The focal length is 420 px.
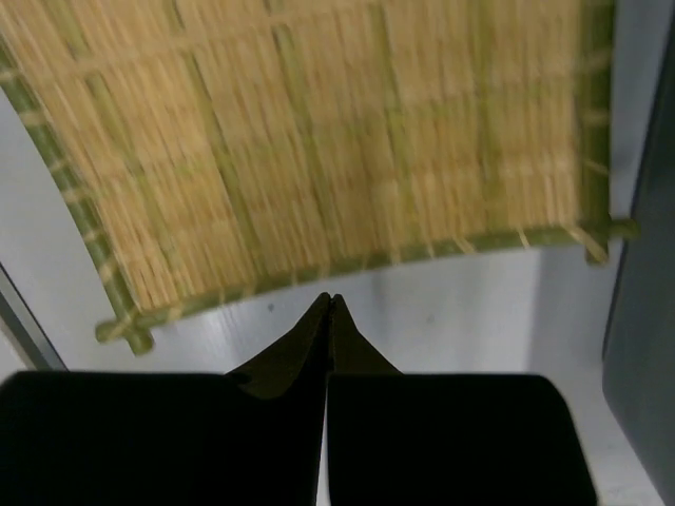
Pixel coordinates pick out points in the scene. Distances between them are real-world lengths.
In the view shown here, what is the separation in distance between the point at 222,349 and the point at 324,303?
10.7cm

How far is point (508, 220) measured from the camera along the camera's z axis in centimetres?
17.4

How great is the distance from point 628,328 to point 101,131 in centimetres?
26.7

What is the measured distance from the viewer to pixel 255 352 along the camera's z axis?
0.218 metres

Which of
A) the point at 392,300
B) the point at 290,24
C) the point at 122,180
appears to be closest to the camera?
the point at 290,24

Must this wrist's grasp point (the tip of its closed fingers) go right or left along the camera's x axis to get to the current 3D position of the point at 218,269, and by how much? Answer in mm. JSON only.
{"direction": "left", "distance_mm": 51}

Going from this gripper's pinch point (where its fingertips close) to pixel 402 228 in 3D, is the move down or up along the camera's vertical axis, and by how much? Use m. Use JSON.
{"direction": "up", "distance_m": 0.029}

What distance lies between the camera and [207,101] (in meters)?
0.155

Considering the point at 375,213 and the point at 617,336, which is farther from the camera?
the point at 617,336

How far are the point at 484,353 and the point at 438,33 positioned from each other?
16.3 centimetres

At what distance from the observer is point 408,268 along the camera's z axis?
0.197 m

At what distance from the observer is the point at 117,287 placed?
17.3 centimetres

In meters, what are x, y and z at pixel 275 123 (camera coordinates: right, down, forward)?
(-0.028, -0.049, 0.160)

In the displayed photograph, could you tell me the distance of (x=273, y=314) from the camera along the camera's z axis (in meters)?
0.206

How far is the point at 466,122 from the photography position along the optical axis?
16.1 centimetres

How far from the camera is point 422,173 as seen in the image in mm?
171

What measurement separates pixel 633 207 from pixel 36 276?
10.86 inches

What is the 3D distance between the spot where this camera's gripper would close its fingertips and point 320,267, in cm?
4.1

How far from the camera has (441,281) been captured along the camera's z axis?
20.2 centimetres

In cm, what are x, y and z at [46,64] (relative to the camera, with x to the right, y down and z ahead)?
(-10.6, -6.6, 14.5)

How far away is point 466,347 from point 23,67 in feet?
0.744

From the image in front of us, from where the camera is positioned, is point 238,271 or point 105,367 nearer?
point 238,271

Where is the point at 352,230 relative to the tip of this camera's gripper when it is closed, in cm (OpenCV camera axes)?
(0.8, -2.8, 3.3)

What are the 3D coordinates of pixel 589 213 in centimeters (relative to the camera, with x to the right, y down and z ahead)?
(9.7, -1.5, 16.4)

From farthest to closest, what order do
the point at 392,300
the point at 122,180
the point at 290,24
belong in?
1. the point at 392,300
2. the point at 122,180
3. the point at 290,24

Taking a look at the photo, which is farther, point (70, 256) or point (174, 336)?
point (174, 336)

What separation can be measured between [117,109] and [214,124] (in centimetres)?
3.6
